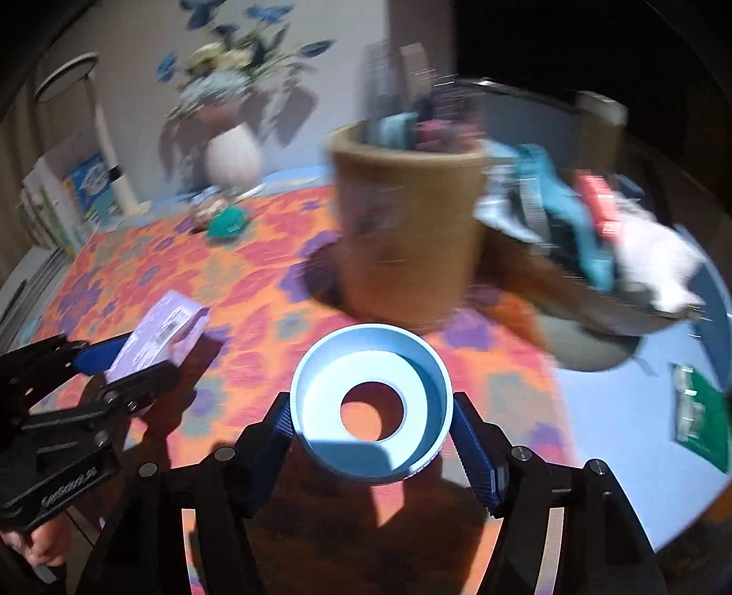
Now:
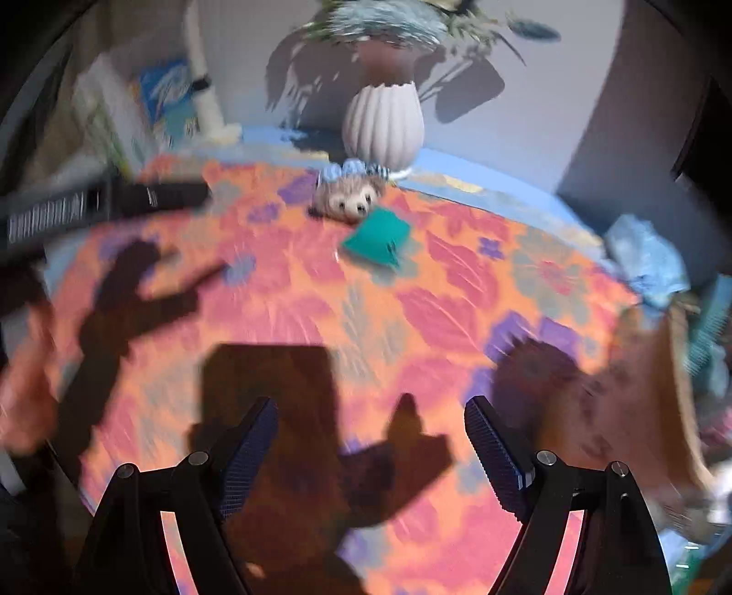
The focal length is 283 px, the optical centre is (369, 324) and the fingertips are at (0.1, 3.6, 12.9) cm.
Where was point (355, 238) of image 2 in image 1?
[210, 229]
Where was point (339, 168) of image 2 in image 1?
[202, 195]
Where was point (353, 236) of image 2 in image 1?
[209, 228]
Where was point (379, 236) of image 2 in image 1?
[224, 221]
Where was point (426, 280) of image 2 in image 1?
[260, 236]
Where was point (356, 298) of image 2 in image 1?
[214, 261]
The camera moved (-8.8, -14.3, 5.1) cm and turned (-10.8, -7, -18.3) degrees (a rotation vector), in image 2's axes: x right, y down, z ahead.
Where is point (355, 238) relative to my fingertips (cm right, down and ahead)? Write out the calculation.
Match in image 1: (210, 229)
Lens distortion: too large to triangulate
Estimated depth ≈ 21.8 cm
Right of the camera ≈ -1.1 cm
Down from the camera ≈ -6.9 cm
From the fingertips = (right, down, depth) − fingertips = (-1.1, -6.9, 21.8) − (0.1, 3.6, 12.9) = (-1.2, -10.5, 8.9) cm
Would the fingertips close on that exact spot? no
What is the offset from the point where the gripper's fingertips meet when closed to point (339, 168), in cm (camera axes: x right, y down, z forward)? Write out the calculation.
Match in image 1: (202, 195)
Lens distortion: too large to triangulate
Estimated depth ≈ 23.3 cm
Right of the camera ≈ -2.8 cm
Down from the camera ≈ -14.6 cm
From the fingertips = (right, down, depth) − fingertips = (-2.8, -14.6, 23.3) − (0.1, 3.6, 12.9) = (-2.9, -18.2, 10.4) cm
Would the fingertips close on that exact spot? no
